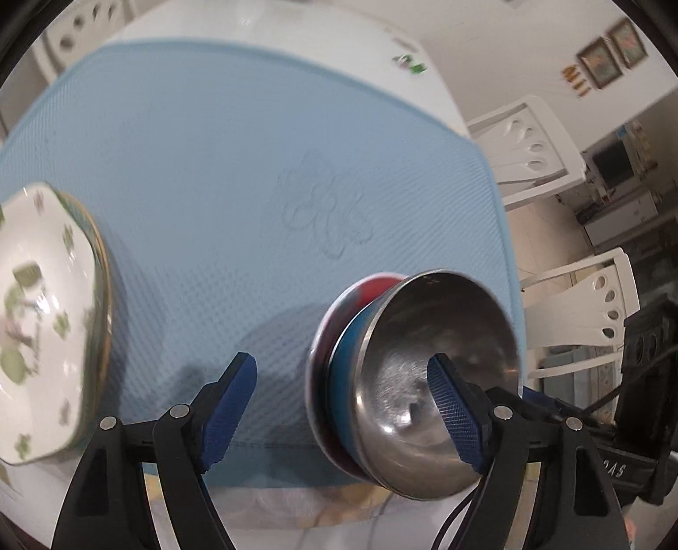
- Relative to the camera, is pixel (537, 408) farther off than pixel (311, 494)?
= no
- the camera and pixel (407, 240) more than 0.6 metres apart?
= no
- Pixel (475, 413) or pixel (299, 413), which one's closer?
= pixel (475, 413)
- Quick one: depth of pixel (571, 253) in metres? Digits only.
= 2.508
